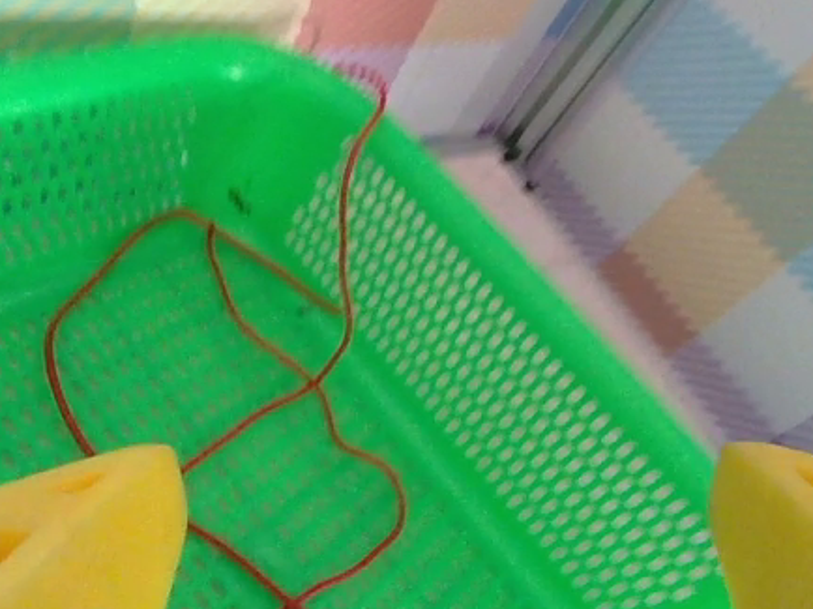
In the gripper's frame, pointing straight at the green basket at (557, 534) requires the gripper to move down.
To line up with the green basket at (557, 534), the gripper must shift right.
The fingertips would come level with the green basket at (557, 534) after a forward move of 0.160 m.
